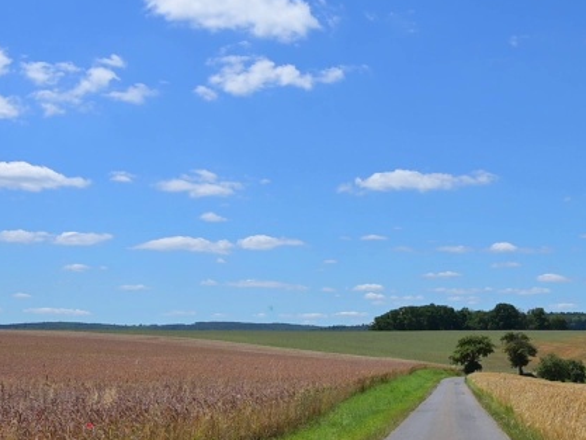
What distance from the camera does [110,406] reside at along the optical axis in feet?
63.8

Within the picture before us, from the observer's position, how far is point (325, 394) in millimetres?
42165

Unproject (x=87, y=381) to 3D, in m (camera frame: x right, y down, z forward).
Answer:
(-6.12, 4.98, 31.78)

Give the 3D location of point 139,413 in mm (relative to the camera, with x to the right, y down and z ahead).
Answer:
(-2733, 3631, 19124)

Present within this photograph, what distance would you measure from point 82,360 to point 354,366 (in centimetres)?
2813

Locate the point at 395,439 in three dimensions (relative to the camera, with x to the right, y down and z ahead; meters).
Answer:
(3.14, 6.43, 28.46)

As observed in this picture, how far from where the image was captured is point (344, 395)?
50.7 meters

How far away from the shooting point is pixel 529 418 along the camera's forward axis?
31.1 meters

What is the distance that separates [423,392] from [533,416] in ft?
113

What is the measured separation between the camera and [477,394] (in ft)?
201

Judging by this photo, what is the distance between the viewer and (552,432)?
24.5 meters

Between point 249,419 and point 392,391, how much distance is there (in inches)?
1431

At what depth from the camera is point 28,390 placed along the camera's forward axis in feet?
83.7

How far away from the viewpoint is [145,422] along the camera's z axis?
60.9 ft

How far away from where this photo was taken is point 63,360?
57820 mm
